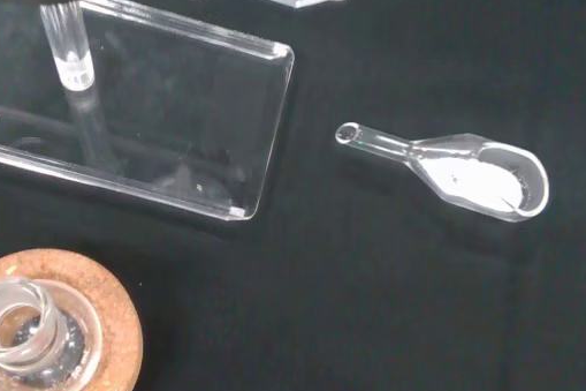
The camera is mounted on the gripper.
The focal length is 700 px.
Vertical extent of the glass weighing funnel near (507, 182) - 0.024 m
